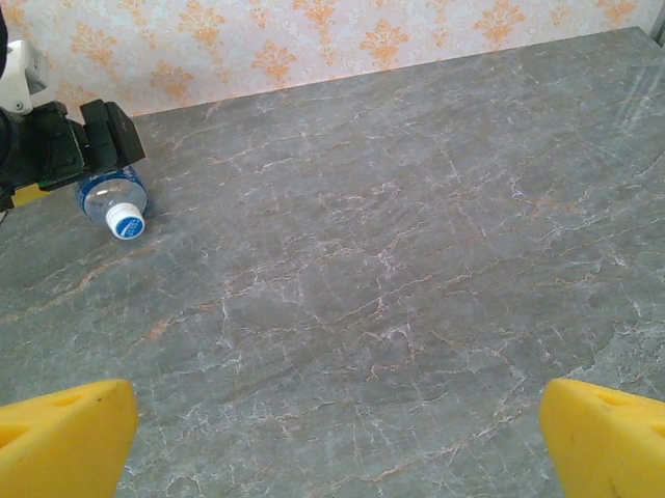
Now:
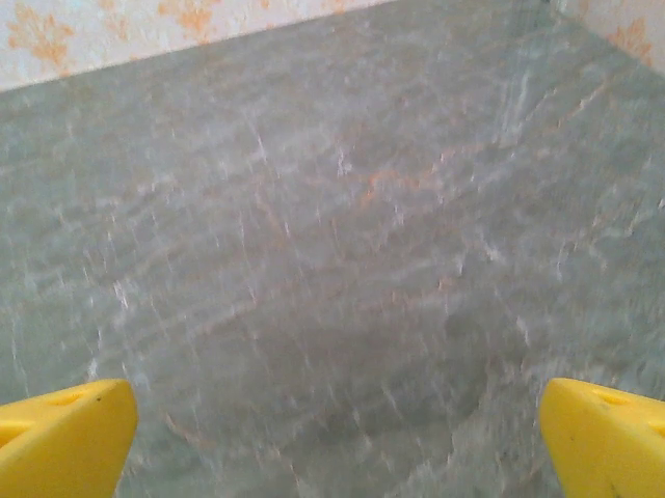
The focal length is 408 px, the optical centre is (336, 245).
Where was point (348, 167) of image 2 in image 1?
[519, 191]
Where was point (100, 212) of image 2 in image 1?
[350, 204]
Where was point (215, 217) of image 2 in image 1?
[432, 216]
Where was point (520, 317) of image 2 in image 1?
[635, 301]
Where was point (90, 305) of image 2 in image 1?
[365, 264]
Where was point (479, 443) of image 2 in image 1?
[609, 360]
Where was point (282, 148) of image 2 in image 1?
[469, 171]
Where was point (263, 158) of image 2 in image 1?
[456, 177]
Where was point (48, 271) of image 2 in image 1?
[329, 240]
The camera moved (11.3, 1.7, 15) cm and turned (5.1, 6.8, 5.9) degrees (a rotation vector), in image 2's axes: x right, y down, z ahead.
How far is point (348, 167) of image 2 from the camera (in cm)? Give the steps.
Same point in image 1: (519, 191)
Lens distortion: small
Corrected for the turn = (519, 191) rotated by (-5.1, -6.8, -5.9) degrees = (458, 214)
Parallax in x = 458 - 348 = 110 px
Pixels from centre = 458 - 336 = 122 px
Depth = (focal length × move right - pixels from centre × move ahead) / parallax = (408 × 11.3 - 122 × 15) / 110 = (4610.4 - 1830) / 110 = 2780.4 / 110 = 25.3 cm
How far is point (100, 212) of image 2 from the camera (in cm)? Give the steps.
Same point in image 1: (350, 204)
Lens distortion: small
Corrected for the turn = (350, 204) rotated by (-5.1, -6.8, -5.9) degrees = (299, 242)
Parallax in x = 299 - 100 = 199 px
Pixels from centre = 299 - 336 = -37 px
Depth = (focal length × move right - pixels from centre × move ahead) / parallax = (408 × 11.3 - (-37) × 15) / 199 = (4610.4 - (-555)) / 199 = 5165.4 / 199 = 26.0 cm
